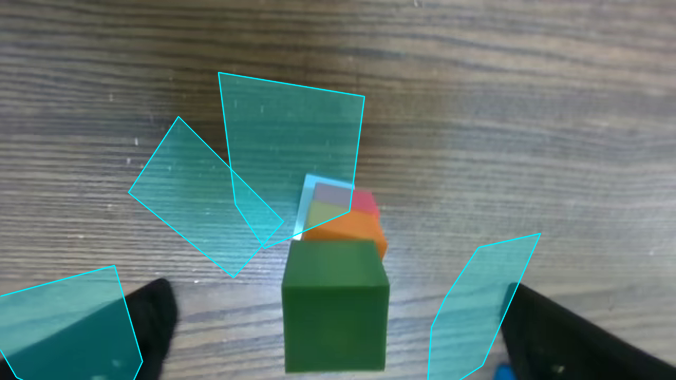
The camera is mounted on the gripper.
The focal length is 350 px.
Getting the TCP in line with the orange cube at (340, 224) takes 0.1 cm to the right and 0.8 cm up.
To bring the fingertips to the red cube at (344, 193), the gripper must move 0.2 cm to the right, 0.2 cm up and 6.1 cm forward.
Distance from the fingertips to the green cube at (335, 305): 1.1 cm.
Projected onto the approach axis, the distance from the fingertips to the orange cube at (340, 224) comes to 2.7 cm.
